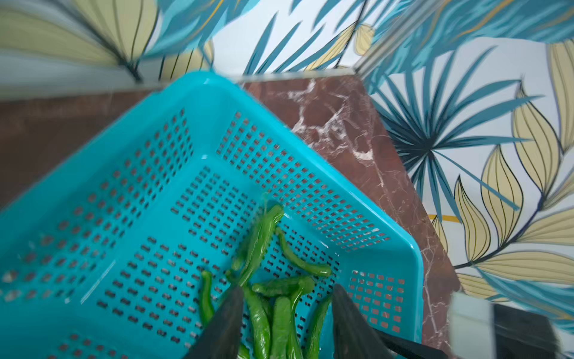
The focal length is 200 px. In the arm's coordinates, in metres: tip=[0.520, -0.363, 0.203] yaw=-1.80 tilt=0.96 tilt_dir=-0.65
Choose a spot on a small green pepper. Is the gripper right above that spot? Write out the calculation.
Small green pepper: at (285, 286)
Going straight down, the gripper lands at: (212, 274)
Gap right in the picture ≈ 0.091 m
Gap up in the picture ≈ -0.015 m
Picture right, in the arm's axes = (cos(yaw), sin(yaw)) = (cos(-1.80), sin(-1.80)) = (-0.227, -0.974)
Picture up, in the arm's axes = (-sin(yaw), cos(yaw)) = (0.974, -0.227)
Move = gap right · picture right + gap up · picture up = 0.091 · (-0.227, -0.974) + (-0.015) · (0.974, -0.227) = (-0.035, -0.085) m
New position = tip + move = (0.520, -0.363) + (-0.035, -0.085) = (0.485, -0.448) m
Length of the move = √((-0.035)² + (-0.085)²) = 0.092 m
Lined up (within 0.02 m)? 0.092 ≥ 0.02, so no
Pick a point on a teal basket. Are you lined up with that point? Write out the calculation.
Teal basket: at (142, 213)
Going straight down, the gripper lands at: (212, 274)
Gap right in the picture ≈ -0.082 m
Gap up in the picture ≈ 0.059 m
Picture right, in the arm's axes = (cos(yaw), sin(yaw)) = (cos(-1.80), sin(-1.80)) = (-0.227, -0.974)
Picture up, in the arm's axes = (-sin(yaw), cos(yaw)) = (0.974, -0.227)
Move = gap right · picture right + gap up · picture up = -0.082 · (-0.227, -0.974) + 0.059 · (0.974, -0.227) = (0.076, 0.066) m
New position = tip + move = (0.520, -0.363) + (0.076, 0.066) = (0.596, -0.297) m
Length of the move = √(0.076² + 0.066²) = 0.101 m
Lined up (within 0.02 m)? 0.101 ≥ 0.02, so no
